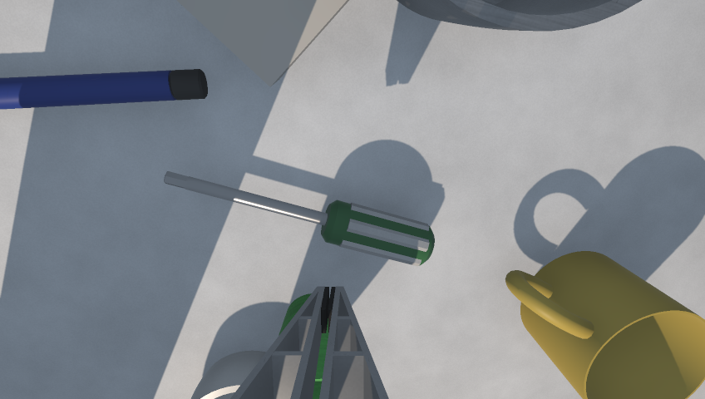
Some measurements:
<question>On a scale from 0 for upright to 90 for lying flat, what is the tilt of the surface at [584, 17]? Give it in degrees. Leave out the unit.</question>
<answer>90</answer>
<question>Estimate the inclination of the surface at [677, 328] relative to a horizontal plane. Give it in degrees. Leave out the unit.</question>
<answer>90</answer>
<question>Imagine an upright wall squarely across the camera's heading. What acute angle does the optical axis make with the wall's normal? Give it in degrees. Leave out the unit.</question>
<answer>69</answer>
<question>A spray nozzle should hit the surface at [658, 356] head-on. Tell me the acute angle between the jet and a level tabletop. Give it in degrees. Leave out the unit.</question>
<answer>0</answer>
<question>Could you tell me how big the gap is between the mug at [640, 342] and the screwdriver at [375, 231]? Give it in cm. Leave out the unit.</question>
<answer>4.3</answer>
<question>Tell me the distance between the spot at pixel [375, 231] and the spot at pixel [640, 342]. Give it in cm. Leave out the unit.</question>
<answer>18.7</answer>
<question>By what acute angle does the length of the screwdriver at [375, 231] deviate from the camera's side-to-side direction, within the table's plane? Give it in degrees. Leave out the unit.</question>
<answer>19</answer>
